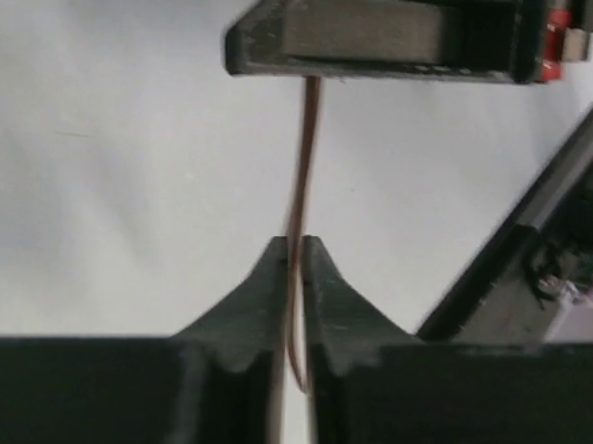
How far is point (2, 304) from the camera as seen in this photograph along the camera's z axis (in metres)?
0.22

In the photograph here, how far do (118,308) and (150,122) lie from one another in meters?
0.09

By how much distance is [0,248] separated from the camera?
21.6cm

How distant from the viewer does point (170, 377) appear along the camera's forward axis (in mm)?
34

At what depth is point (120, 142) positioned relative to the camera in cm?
23.9

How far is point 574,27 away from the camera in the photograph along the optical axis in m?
0.15

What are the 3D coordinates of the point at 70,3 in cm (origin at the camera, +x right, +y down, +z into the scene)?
(-9.5, -9.2, 21.5)

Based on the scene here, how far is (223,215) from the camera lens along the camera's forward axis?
28.1 centimetres

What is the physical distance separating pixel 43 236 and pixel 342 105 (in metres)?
0.18

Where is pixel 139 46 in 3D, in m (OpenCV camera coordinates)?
(-0.072, -0.080, 0.236)

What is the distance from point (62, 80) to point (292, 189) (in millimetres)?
136

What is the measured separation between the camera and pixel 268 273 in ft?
0.37

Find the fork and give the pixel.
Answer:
(303,157)

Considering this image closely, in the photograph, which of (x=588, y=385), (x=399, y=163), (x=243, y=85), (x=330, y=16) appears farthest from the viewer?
(x=399, y=163)

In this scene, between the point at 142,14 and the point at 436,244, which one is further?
the point at 436,244

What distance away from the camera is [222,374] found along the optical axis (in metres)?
0.04

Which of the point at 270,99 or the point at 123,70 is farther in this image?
the point at 270,99

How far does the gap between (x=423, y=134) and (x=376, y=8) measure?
236 millimetres
